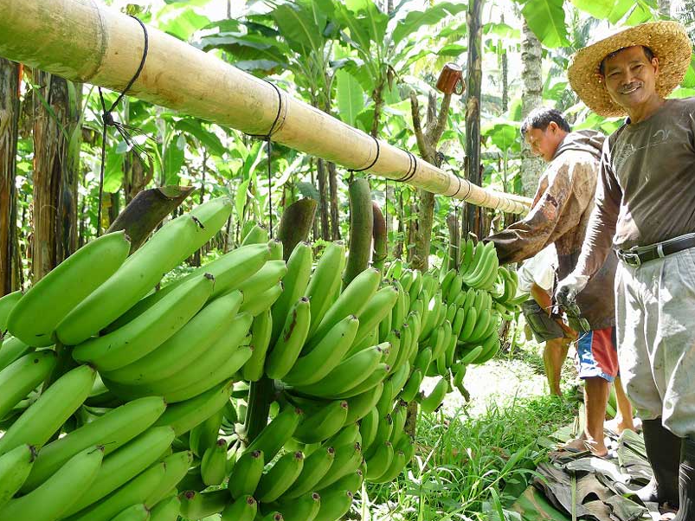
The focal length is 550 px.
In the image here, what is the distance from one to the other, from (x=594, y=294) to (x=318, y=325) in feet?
9.03

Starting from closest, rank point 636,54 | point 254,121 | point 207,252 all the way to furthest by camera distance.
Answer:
point 254,121
point 636,54
point 207,252

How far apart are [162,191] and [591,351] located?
3.38m

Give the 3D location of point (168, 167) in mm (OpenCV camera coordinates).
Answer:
(-1868, -970, 5784)

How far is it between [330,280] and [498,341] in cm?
168

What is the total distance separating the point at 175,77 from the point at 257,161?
469 cm

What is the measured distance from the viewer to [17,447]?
2.27ft

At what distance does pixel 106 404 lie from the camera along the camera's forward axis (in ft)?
2.98

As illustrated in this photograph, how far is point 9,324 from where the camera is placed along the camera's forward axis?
2.37 ft

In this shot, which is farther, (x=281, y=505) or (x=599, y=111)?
(x=599, y=111)

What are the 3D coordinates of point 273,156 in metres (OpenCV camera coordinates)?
(-0.80, -1.14, 6.04)

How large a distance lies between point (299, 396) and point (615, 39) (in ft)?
7.37

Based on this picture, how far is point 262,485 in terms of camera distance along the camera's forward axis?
1.16 meters

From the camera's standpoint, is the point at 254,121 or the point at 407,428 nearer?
the point at 254,121

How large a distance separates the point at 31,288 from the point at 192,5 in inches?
168

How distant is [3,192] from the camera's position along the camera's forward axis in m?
2.39

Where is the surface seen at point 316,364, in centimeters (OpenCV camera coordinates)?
(-6, 20, 107)

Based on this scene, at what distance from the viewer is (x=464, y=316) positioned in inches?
92.0

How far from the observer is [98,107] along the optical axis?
6.14 m

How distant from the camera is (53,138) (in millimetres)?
2074

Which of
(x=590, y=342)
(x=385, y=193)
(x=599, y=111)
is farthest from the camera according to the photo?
(x=385, y=193)

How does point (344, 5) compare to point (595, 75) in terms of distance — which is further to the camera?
point (344, 5)

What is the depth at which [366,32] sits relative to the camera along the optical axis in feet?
14.9
